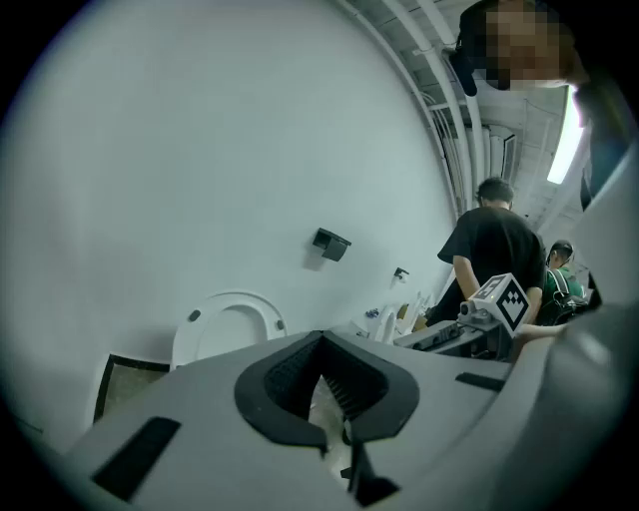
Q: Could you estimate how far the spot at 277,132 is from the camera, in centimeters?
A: approx. 57 centimeters
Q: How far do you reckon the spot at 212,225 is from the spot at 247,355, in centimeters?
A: approx. 66 centimeters
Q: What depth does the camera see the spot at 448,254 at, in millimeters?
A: approx. 583 millimeters
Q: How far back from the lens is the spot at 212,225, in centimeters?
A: approx. 56 centimeters
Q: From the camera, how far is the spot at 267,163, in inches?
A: approx. 24 inches
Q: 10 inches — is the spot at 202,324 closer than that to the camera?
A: nope
